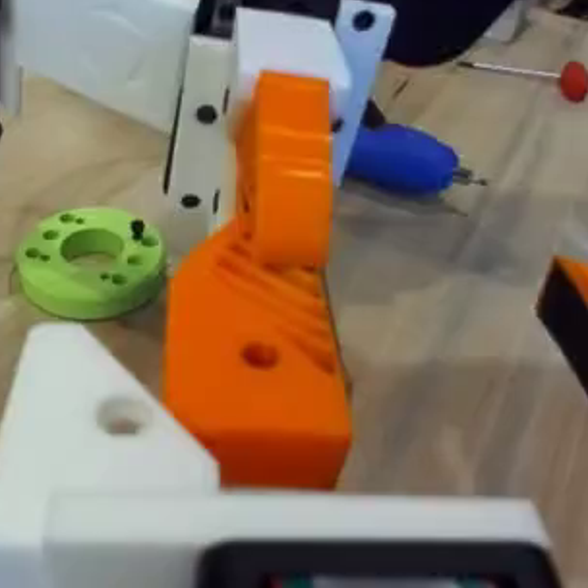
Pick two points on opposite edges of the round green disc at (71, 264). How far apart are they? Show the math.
True span ≈ 8.8 cm
Edge pixels: (14, 264), (165, 264)
Span in the image = 165 - 14 = 151 px
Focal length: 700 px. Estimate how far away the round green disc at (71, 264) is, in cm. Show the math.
Distance from the camera = focal length * true span / span in the image = 700 * 8.8 / 151 = 40.8 cm
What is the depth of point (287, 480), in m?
0.14
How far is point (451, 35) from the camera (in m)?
0.32
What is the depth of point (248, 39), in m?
0.21
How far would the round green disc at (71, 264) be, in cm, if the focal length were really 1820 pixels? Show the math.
Distance from the camera = focal length * true span / span in the image = 1820 * 8.8 / 151 = 106.1 cm
